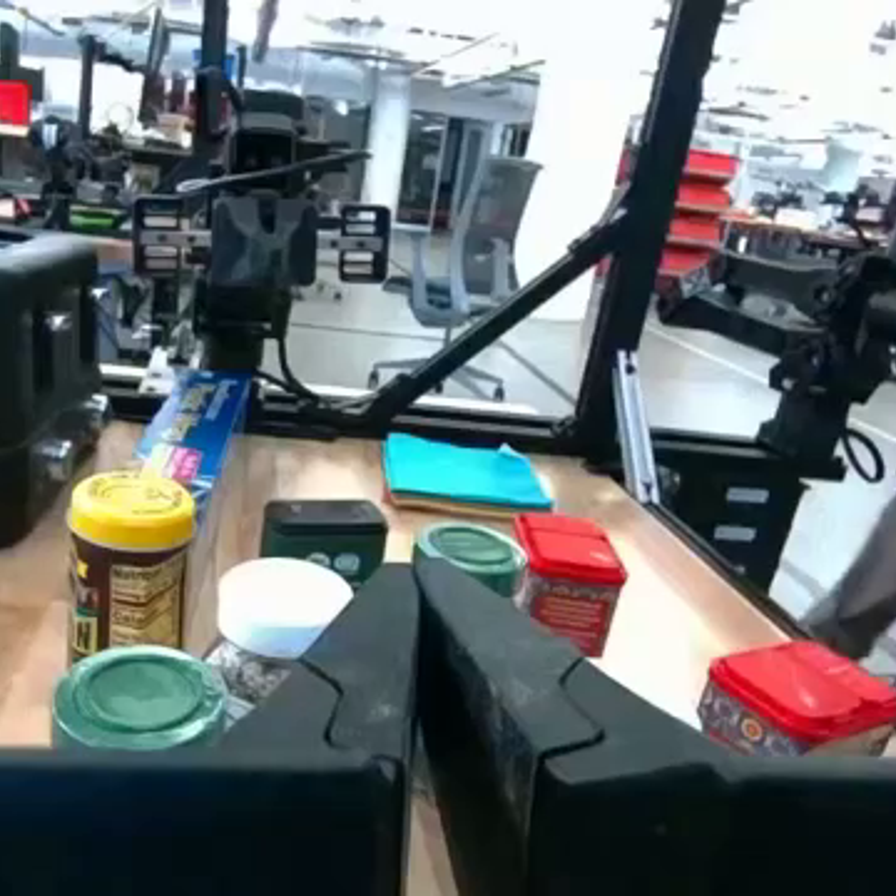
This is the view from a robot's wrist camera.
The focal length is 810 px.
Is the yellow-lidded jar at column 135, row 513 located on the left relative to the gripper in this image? yep
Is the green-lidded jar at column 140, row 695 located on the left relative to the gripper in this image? yep
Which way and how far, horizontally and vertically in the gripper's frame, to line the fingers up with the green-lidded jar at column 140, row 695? left 0.062 meters, down 0.078 meters
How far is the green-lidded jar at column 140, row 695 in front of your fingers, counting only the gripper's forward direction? 0.082 meters
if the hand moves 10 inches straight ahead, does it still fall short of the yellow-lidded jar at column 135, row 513 nope
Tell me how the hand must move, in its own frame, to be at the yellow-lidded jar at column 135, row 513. left 0.089 meters, down 0.074 meters, forward 0.191 meters
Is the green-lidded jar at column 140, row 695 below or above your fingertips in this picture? below
